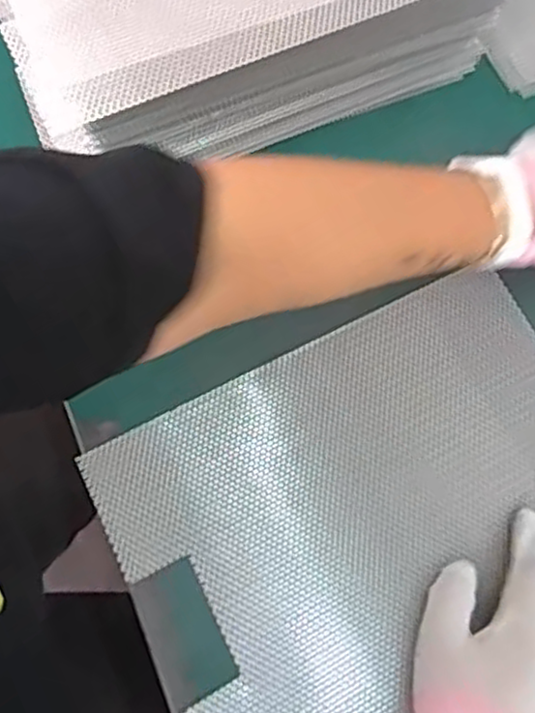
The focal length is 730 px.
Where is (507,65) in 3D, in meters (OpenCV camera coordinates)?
(0.196, -0.238, 0.583)

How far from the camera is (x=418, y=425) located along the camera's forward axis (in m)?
0.535

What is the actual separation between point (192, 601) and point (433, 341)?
241 mm

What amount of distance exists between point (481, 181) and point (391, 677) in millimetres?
307

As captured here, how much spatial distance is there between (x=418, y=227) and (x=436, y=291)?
13.7 cm

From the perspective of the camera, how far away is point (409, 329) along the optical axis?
0.537 m

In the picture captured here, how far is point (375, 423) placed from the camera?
20.87 inches

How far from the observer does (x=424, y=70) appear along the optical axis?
56.4 cm

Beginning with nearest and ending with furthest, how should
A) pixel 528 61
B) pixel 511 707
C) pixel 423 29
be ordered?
pixel 511 707 < pixel 423 29 < pixel 528 61

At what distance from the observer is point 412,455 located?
53.0cm

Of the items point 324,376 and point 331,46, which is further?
point 324,376

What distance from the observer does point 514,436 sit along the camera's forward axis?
1.770ft

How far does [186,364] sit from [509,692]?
0.263m

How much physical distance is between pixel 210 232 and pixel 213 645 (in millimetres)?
272

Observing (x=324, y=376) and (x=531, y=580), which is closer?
(x=531, y=580)

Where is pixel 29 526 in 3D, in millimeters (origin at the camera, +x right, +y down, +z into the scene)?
(-207, 145, 645)

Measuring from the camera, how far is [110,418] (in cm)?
48.9

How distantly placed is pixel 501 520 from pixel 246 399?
18.7 centimetres

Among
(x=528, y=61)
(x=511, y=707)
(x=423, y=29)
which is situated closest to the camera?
(x=511, y=707)

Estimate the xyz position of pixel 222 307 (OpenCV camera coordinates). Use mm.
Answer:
(-23, -26, 365)

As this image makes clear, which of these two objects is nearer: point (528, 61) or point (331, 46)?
point (331, 46)

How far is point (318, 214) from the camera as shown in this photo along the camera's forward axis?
37.1 cm

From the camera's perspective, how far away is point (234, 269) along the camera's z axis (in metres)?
0.353
